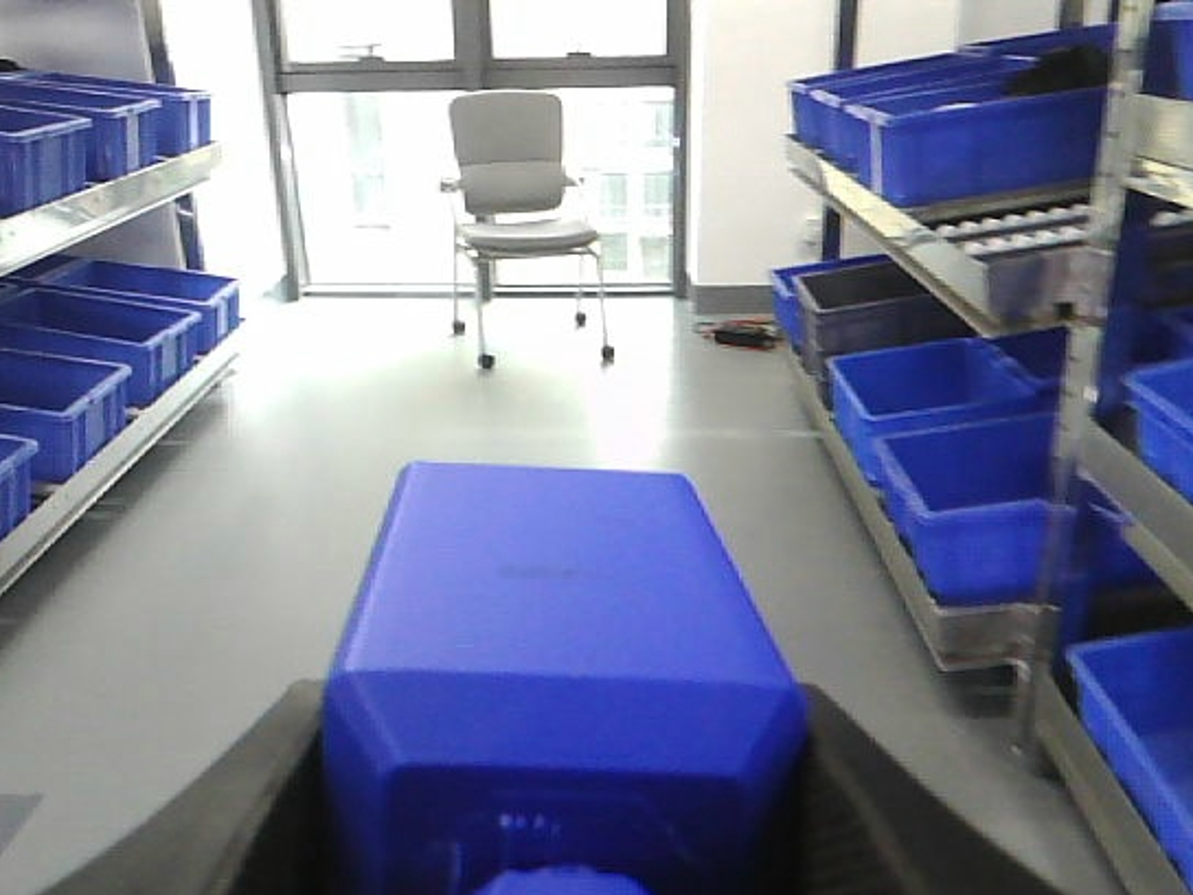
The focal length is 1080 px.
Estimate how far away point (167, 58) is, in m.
3.318
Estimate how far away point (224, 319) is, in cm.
329.8
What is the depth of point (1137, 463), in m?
1.326
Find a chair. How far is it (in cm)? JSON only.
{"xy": [518, 165], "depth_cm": 407.4}
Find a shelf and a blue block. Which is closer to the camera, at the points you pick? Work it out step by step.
Shelf: pixel (974, 242), depth ≈ 170.8 cm
Blue block: pixel (562, 595), depth ≈ 11.6 cm
Comparison: 11.6 < 170.8
Closer: blue block
